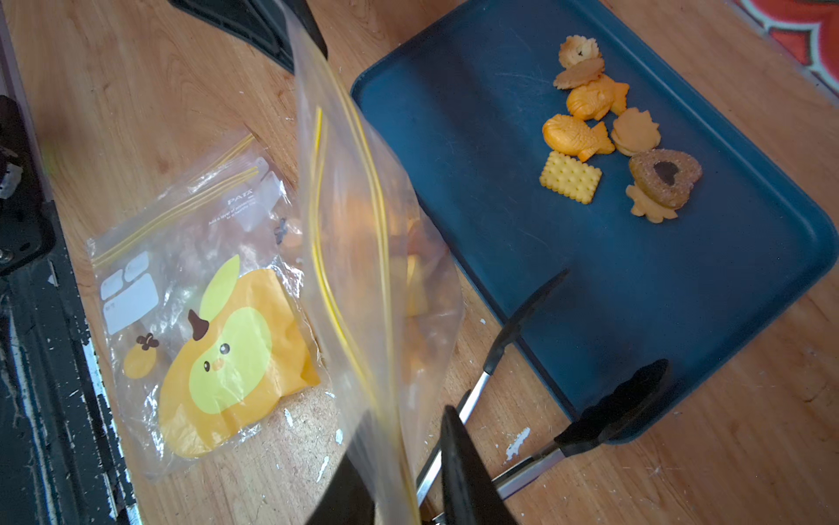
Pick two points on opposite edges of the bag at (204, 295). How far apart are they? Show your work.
Actual size ~ 23.5 cm
Edges: (182, 178), (233, 439)
Size in the image = sqrt((233 - 182)**2 + (439 - 178)**2) = 266 px
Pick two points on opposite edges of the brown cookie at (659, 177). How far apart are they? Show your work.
Actual size ~ 4.5 cm
Edges: (649, 196), (675, 151)
Size in the image = sqrt((675 - 649)**2 + (196 - 151)**2) = 52 px
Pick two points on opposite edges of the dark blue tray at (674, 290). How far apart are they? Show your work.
Actual size ~ 27.2 cm
Edges: (470, 278), (698, 94)
Size in the image = sqrt((698 - 470)**2 + (278 - 94)**2) = 293 px
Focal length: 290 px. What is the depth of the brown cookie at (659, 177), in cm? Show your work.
Distance = focal length * actual size / size in the image = 290 * 4.5 / 52 = 25.1 cm
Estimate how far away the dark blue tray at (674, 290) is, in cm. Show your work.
Distance = focal length * actual size / size in the image = 290 * 27.2 / 293 = 26.9 cm
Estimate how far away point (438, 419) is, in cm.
24.2
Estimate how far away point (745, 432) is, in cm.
22.8
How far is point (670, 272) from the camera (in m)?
0.251
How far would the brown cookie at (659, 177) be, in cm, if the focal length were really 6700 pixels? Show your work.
Distance = focal length * actual size / size in the image = 6700 * 4.5 / 52 = 579.8 cm
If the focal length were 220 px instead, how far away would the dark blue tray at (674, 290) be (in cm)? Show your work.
Distance = focal length * actual size / size in the image = 220 * 27.2 / 293 = 20.4 cm
